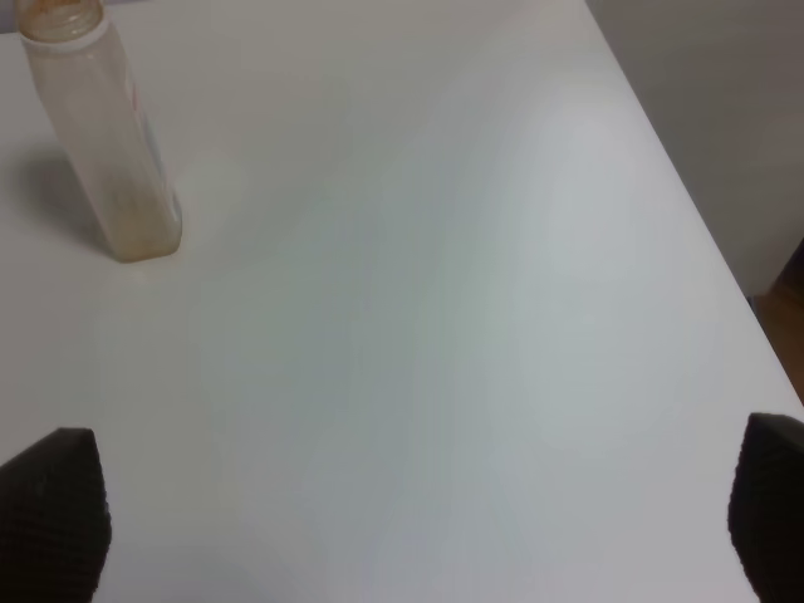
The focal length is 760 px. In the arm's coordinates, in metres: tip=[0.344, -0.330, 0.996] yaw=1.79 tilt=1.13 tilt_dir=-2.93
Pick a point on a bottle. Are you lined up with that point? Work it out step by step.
Bottle: at (70, 40)
Where the gripper would land if lowered vertically: below the picture
Gap right in the picture ≈ -0.146 m
Gap up in the picture ≈ 0.270 m
Picture right, in the arm's axes = (cos(yaw), sin(yaw)) = (cos(1.79), sin(1.79)) = (-0.217, 0.976)
Picture up, in the arm's axes = (-sin(yaw), cos(yaw)) = (-0.976, -0.217)
Move = gap right × picture right + gap up × picture up = -0.146 × (-0.217, 0.976) + 0.270 × (-0.976, -0.217) = (-0.232, -0.201) m
Goal = tip + move = (0.344, -0.330) + (-0.232, -0.201) = (0.112, -0.531) m
Distance to move = √((-0.232)² + (-0.201)²) = 0.307 m
Lined up (within 0.02 m)? 0.307 ≥ 0.02, so no
